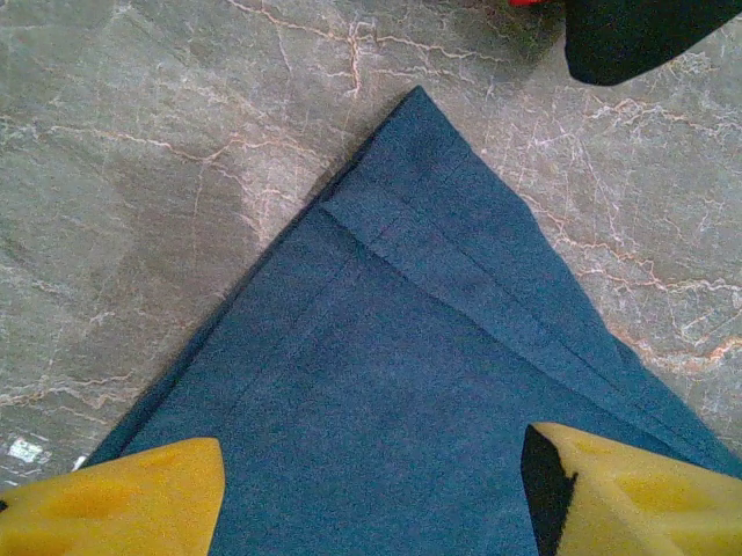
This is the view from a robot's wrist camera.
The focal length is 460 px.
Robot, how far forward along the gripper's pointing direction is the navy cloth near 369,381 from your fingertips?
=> 5.5 centimeters.
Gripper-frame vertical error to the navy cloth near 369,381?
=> Down by 2.7 centimeters.
